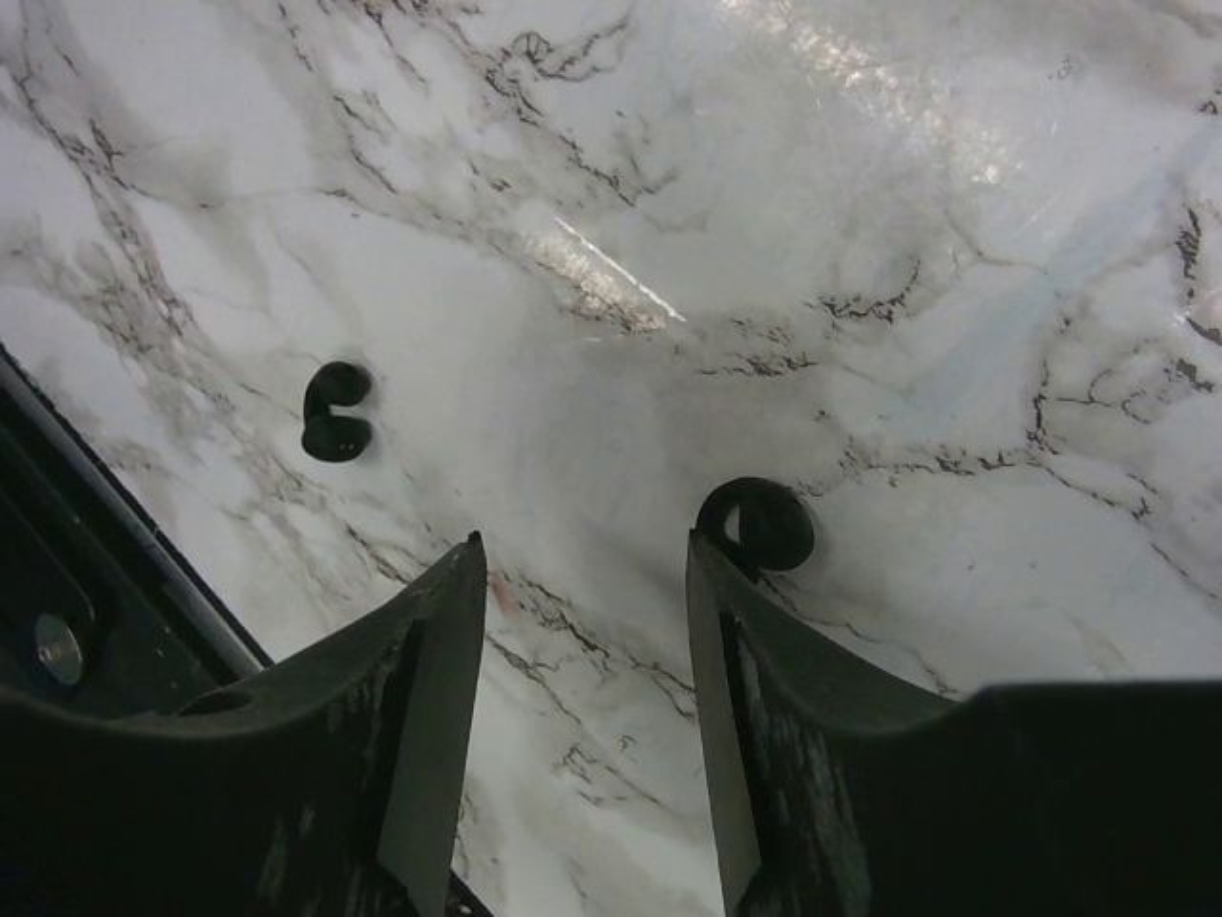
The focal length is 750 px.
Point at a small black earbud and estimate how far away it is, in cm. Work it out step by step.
Pixel: (333, 438)
Edge pixels: (337, 362), (337, 461)
Size in pixels = 461 - 362 = 99 px
Real size ~ 2.6 cm
Distance = focal length * real size / size in pixels = 750 * 2.6 / 99 = 19.7 cm
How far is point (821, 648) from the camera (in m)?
0.091
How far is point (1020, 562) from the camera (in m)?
0.140
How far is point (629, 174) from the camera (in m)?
0.158
